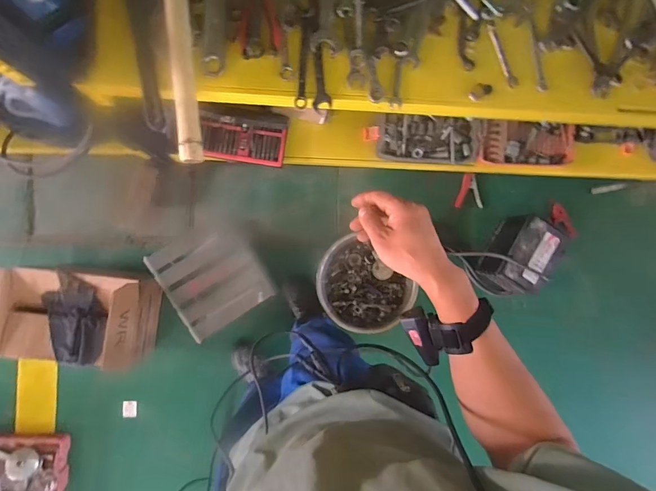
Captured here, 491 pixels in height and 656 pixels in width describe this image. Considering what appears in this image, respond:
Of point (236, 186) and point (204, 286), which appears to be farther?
point (236, 186)

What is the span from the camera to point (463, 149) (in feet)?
3.939

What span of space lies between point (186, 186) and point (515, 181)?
3.960ft

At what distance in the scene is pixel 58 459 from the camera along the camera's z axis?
125.8 centimetres

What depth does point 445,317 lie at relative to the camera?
430mm

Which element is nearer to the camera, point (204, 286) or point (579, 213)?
point (204, 286)

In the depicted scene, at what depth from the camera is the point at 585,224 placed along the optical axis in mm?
1671

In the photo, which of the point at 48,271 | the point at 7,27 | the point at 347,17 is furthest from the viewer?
the point at 48,271

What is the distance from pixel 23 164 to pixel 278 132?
853 mm

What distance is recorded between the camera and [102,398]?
4.399ft

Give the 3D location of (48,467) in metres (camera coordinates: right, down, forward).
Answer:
(-0.912, 0.725, 1.252)

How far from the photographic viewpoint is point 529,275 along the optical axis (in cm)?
131.3

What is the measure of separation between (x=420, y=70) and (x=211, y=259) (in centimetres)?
78.3

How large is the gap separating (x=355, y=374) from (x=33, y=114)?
40.97 inches

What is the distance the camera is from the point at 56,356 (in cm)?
109.1

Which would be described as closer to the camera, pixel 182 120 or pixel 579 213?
pixel 182 120

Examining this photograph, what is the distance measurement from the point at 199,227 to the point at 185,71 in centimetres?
89.2

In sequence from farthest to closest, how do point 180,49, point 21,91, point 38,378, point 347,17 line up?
point 38,378 > point 21,91 > point 347,17 > point 180,49

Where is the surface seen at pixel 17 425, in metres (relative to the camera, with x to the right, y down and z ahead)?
(-1.017, 0.592, 1.256)

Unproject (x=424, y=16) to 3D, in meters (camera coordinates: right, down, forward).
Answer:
(0.165, -0.394, 0.658)

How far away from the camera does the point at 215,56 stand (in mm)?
618

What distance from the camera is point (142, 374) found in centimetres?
135.0

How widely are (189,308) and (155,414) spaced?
0.532 meters
